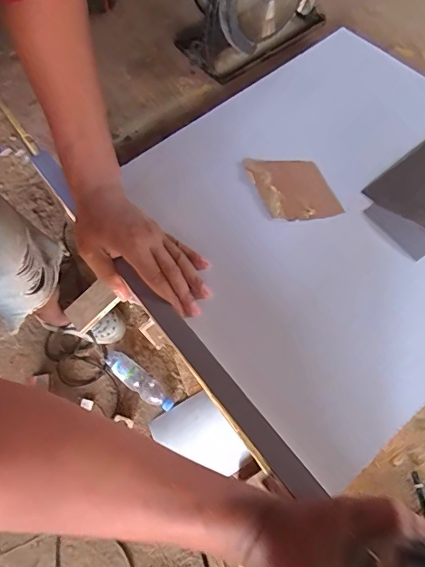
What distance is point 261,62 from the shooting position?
72.5 cm

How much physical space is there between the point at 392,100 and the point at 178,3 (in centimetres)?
45.8

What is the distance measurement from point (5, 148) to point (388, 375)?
1739mm

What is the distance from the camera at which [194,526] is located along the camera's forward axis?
32.5cm

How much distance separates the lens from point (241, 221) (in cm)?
60.3

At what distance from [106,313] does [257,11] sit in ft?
2.884

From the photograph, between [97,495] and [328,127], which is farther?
[328,127]

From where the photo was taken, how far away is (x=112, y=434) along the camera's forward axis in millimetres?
339

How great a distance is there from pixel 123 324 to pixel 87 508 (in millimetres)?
1063

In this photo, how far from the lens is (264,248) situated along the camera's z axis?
589 millimetres

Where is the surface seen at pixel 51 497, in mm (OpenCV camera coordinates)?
(-110, 146, 297)

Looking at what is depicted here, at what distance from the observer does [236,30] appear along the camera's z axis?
2.172ft

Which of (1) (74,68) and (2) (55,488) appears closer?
(2) (55,488)

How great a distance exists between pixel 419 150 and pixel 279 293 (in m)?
0.281

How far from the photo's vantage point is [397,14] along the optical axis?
75.8 centimetres

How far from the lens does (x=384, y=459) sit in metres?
0.446

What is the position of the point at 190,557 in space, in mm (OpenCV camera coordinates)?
(-56, 695, 1106)

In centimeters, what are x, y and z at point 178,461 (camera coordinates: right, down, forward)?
(-2.7, 14.1, 34.5)

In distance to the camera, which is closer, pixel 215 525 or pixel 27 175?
pixel 215 525

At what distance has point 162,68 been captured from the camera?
0.732 m

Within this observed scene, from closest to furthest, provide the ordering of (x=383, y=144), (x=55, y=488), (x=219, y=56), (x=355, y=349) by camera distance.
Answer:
(x=55, y=488)
(x=355, y=349)
(x=383, y=144)
(x=219, y=56)

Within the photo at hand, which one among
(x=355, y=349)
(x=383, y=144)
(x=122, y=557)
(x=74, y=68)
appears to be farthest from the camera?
(x=122, y=557)

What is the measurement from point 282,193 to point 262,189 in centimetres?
2.6
